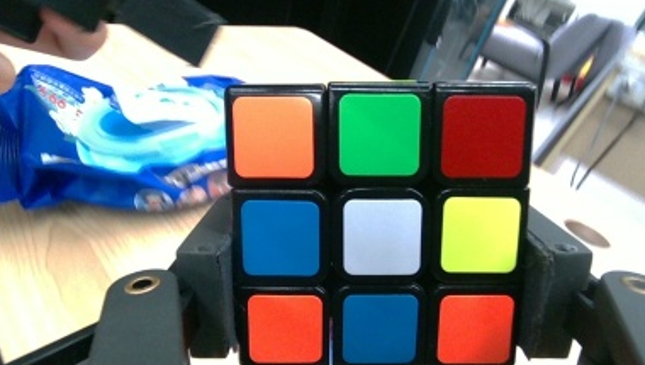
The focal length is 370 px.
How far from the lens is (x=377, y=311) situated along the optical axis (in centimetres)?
7.6

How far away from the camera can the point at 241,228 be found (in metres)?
0.075

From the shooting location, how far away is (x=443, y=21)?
4.667 ft

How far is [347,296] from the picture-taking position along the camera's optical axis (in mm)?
76

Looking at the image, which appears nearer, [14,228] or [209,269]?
[209,269]

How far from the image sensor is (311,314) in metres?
0.077

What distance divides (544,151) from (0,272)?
172.1 cm

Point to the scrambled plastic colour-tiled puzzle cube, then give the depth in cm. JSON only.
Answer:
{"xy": [381, 223], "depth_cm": 7.3}

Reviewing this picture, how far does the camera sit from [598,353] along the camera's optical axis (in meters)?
0.061

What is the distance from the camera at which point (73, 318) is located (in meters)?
0.181

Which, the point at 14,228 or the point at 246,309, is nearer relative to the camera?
the point at 246,309

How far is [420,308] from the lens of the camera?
7.6cm

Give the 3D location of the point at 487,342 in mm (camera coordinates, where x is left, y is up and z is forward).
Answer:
(-36, -34, 77)

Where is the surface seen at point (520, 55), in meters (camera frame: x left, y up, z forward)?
(-1.585, 1.020, 2.904)

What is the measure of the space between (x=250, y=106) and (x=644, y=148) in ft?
5.258

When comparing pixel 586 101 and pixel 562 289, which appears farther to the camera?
pixel 586 101

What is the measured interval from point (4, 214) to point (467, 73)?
6.795 ft

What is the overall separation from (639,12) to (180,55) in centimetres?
473.0
